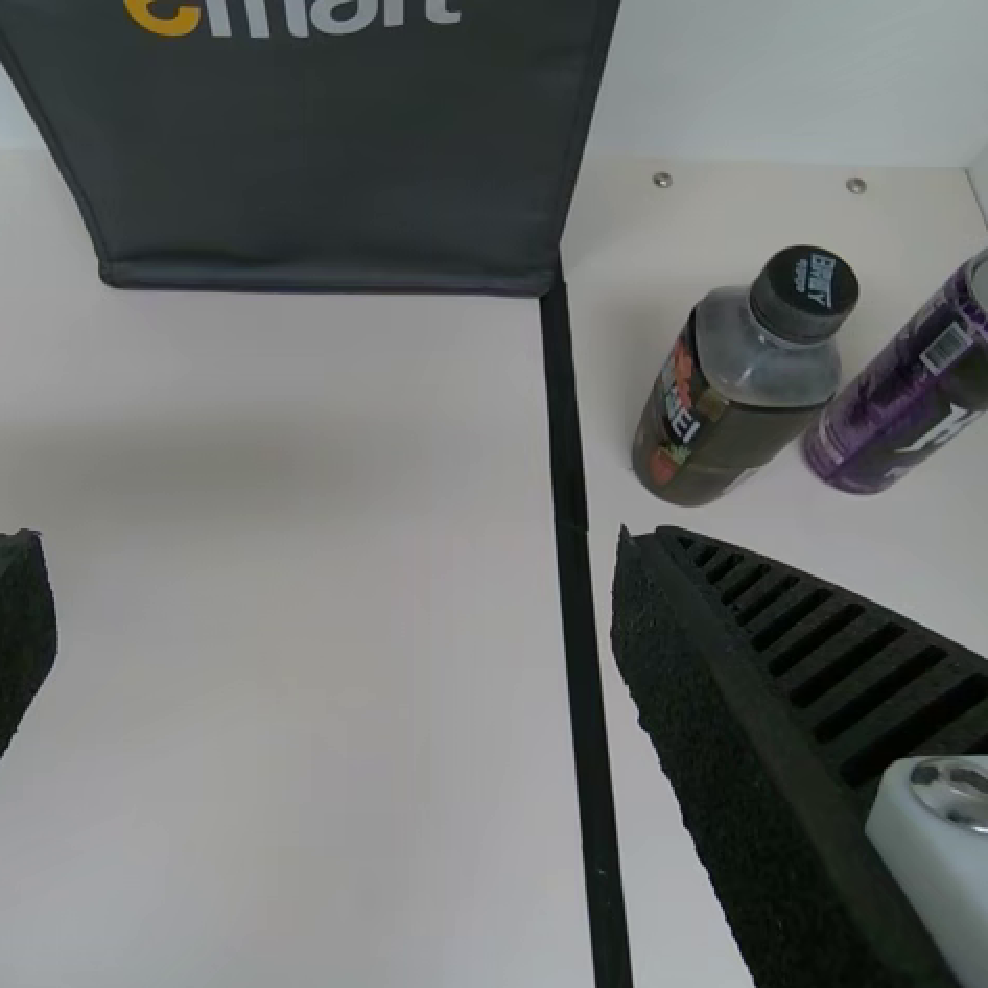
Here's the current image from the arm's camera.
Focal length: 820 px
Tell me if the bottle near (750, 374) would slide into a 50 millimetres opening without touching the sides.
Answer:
no
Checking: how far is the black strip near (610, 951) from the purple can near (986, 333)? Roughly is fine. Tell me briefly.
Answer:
Around 330 millimetres.
